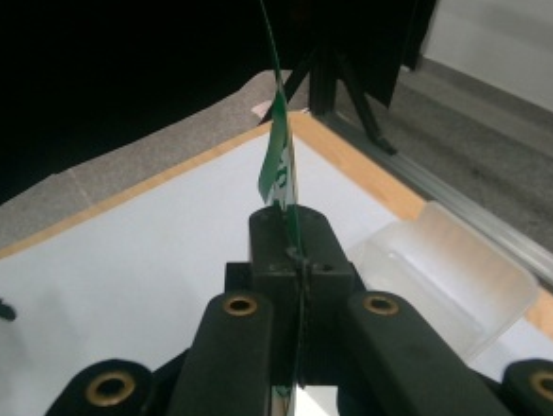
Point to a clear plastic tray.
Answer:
[453,271]

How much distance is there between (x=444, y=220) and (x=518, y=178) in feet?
4.108

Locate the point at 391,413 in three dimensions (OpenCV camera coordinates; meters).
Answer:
(0.015, 0.027, 0.055)

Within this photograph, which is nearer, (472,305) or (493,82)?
(472,305)

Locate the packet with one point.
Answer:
(280, 159)

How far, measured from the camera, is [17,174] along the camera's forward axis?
3.811 feet

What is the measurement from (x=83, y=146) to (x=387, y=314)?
4.481 feet

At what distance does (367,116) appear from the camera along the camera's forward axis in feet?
5.188

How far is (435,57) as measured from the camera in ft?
6.039

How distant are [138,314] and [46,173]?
3.299 feet

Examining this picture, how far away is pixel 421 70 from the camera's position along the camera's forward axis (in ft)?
6.244

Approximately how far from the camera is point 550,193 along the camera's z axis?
1.411 meters

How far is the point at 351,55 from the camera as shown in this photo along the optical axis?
1.576 m

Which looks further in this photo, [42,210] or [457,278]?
[42,210]

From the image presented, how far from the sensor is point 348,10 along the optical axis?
146.2cm

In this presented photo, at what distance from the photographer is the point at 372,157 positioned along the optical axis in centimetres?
155.5

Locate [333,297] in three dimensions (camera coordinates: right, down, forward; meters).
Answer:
(0.011, 0.018, 0.082)

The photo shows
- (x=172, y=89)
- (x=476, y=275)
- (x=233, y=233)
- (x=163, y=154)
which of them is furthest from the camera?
(x=163, y=154)

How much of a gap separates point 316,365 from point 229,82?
1.527m
